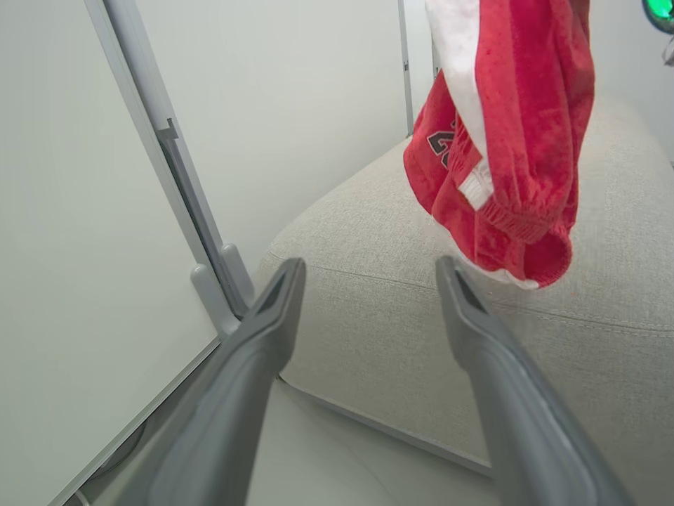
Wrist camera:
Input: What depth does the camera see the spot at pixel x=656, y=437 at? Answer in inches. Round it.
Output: I'd estimate 10 inches.
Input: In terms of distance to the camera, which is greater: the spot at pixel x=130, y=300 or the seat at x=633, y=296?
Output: The spot at pixel x=130, y=300.
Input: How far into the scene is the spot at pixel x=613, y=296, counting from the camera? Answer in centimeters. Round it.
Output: It's about 26 centimeters away.
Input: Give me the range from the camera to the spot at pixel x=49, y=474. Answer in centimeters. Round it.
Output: 52 centimeters, roughly.
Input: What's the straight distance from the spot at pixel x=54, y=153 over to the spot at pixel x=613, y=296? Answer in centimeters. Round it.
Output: I get 67 centimeters.
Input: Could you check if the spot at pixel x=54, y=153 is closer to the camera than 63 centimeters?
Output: yes
